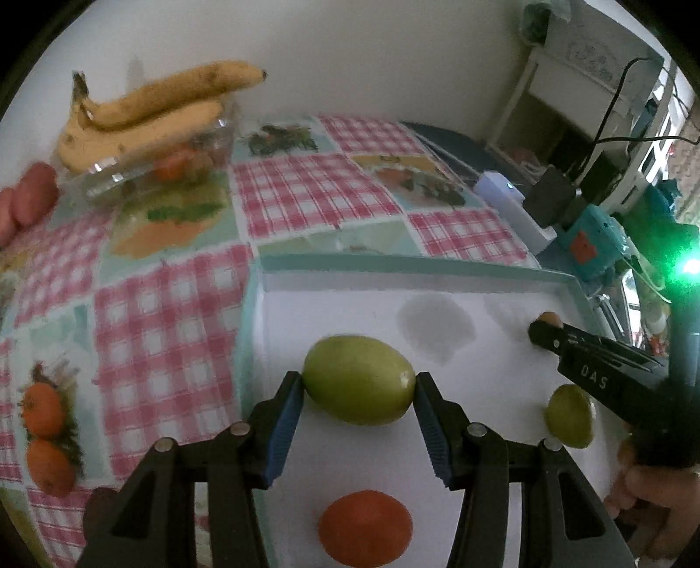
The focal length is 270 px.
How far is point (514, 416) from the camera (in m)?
0.146
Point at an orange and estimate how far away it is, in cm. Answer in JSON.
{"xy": [365, 529], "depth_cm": 7.5}
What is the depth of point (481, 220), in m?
0.238
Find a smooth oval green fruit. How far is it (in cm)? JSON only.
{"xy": [355, 377], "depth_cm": 10.3}
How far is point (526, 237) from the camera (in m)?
0.255
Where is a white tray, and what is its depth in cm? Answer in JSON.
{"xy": [305, 298], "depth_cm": 15.6}
